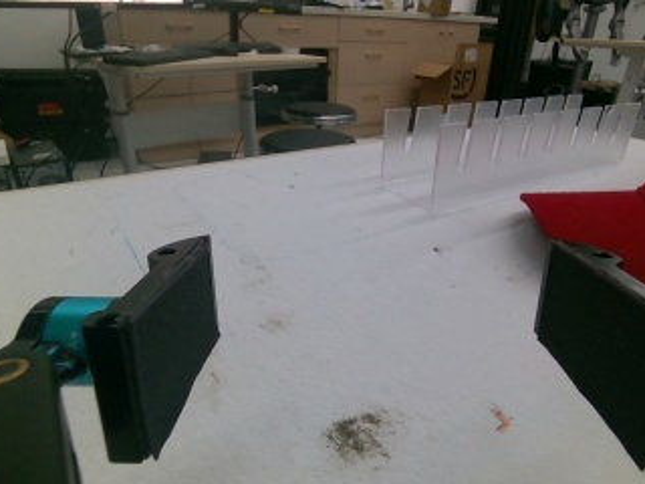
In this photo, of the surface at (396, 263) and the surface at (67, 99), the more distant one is the surface at (67, 99).
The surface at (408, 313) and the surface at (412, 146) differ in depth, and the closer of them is the surface at (408, 313).
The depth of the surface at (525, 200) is 32.5 cm.
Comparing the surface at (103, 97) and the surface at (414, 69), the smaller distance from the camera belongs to the surface at (103, 97).
